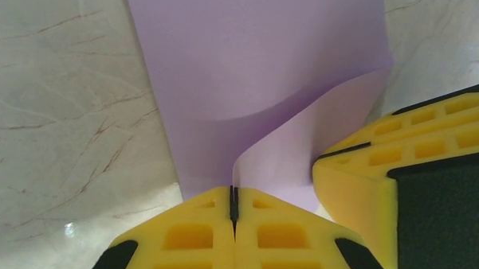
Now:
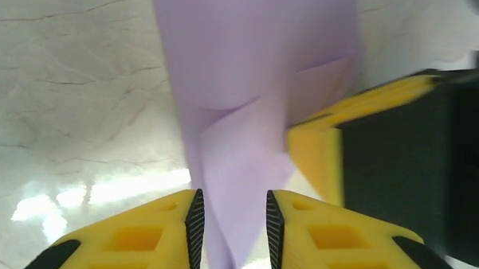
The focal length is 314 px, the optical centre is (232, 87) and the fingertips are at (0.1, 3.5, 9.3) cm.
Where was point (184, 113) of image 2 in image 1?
[175, 150]
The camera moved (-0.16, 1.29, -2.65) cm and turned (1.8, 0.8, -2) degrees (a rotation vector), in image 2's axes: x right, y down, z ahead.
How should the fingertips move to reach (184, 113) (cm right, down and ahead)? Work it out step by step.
Match in image 1: (175, 150)
Lens distortion: small
With the camera's turn undone = (175, 150) rotated by (-1.8, -0.8, 2) degrees = (168, 158)
Parallax in y = 158 − 113 = 45 px
Pixels from centre = 158 − 87 = 71 px
Depth = (focal length × move down − pixels from centre × move ahead) ÷ parallax = (314 × 1.29 − 71 × (-2.65)) ÷ 45 = (405.06 − (-188.15)) ÷ 45 = 593.21 ÷ 45 = 13.2 cm
Right of the camera = (x − centre x) × depth ÷ focal length = (184 − 232) × 13.2 ÷ 314 = -2.0 cm
Down from the camera = (y − centre y) × depth ÷ focal length = (113 − 87) × 13.2 ÷ 314 = 1.1 cm
From the fingertips = (right, down, depth) − fingertips = (-2.0, 1.1, 13.2) − (0.1, 3.5, 9.3) = (-2.1, -2.4, 3.9) cm
Between the fingers? no
